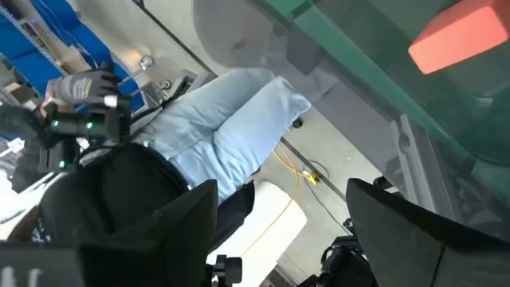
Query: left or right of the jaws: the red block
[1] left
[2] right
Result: 2
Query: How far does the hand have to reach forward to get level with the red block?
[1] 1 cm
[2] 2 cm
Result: 1
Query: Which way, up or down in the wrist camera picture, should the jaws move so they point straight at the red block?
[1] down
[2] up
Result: 2
